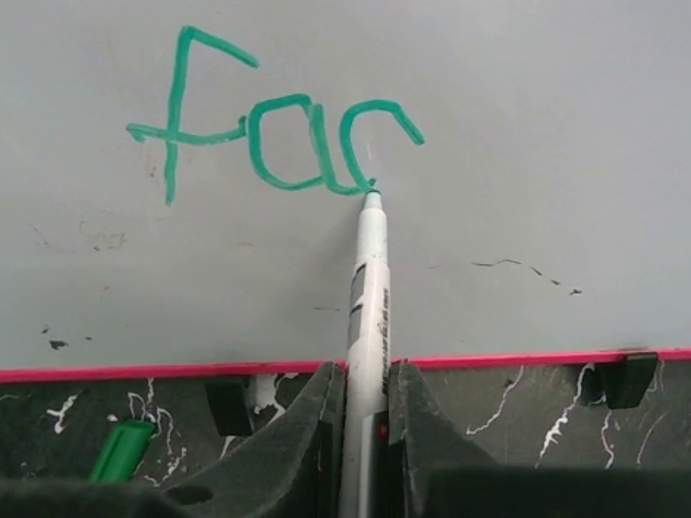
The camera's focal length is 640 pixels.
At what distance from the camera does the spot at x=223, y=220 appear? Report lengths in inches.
Around 8 inches.
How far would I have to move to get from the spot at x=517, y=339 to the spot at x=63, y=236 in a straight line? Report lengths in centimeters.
Roughly 16 centimeters in a straight line.
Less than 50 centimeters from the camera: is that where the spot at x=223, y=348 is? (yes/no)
Yes.
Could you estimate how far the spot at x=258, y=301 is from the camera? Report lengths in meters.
0.22 meters.
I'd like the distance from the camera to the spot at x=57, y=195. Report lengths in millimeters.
I'd say 184 millimeters.
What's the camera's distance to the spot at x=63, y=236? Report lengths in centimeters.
That's 20 centimeters.
